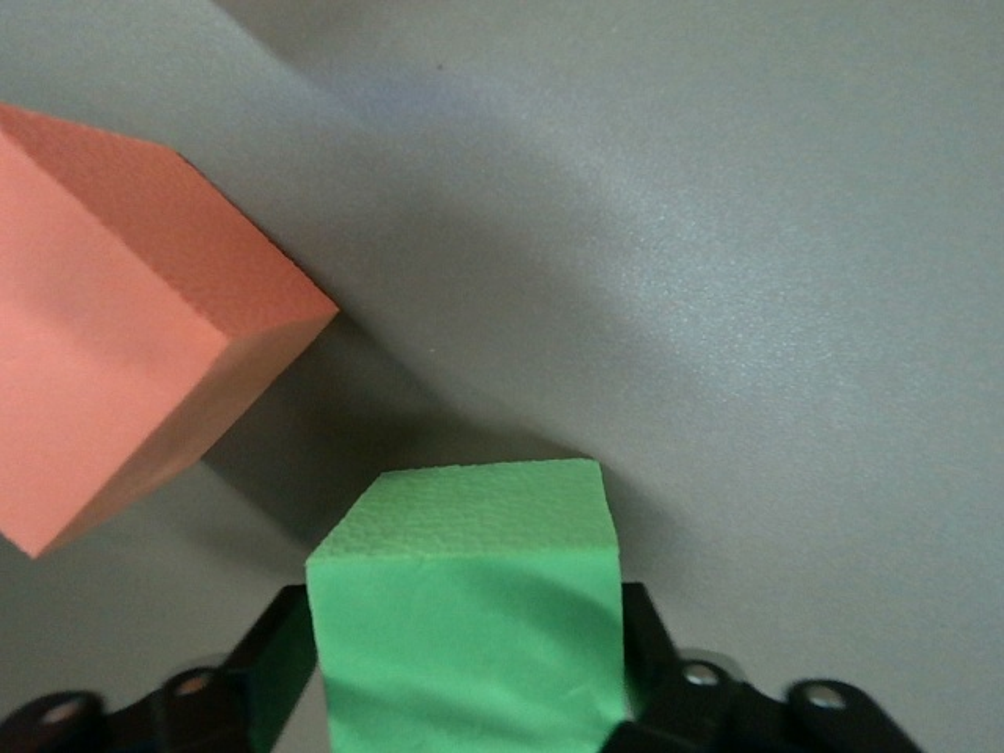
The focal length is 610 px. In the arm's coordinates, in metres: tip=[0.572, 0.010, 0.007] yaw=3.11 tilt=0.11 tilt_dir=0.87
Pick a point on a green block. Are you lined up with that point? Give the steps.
Green block: pixel (463, 620)
Spot straight below the gripper: (465, 600)
Offset right in the image ≈ 0.005 m
Offset up in the image ≈ 0.024 m (measured in the arm's xy plane; from this camera angle, the point appears below the landing spot)
Image right, in the arm's axes = (cos(yaw), sin(yaw)) = (cos(3.11), sin(3.11)) = (-1.000, 0.032)
Image up, in the arm's axes = (-sin(yaw), cos(yaw)) = (-0.032, -1.000)
Move = offset right * image right + offset up * image up = 0.005 * (-1.000, 0.032) + 0.024 * (-0.032, -1.000) = (-0.006, -0.024) m
Goal = tip + move = (0.572, 0.010) + (-0.006, -0.024) = (0.566, -0.014) m
Distance to move = sqrt((-0.006)^2 + (-0.024)^2) = 0.025 m
Lined up (within 0.02 m)? 0.025 >= 0.02, so no
